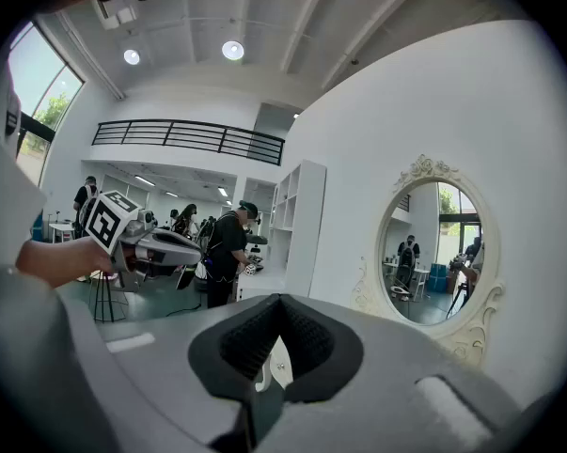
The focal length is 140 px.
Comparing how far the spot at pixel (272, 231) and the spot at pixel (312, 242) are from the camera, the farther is the spot at pixel (272, 231).
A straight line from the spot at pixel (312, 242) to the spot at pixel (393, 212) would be 27.5 inches long.
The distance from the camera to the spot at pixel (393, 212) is 23.3 inches.
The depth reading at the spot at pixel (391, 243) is 23.0 inches.
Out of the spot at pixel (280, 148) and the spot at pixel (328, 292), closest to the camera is the spot at pixel (328, 292).
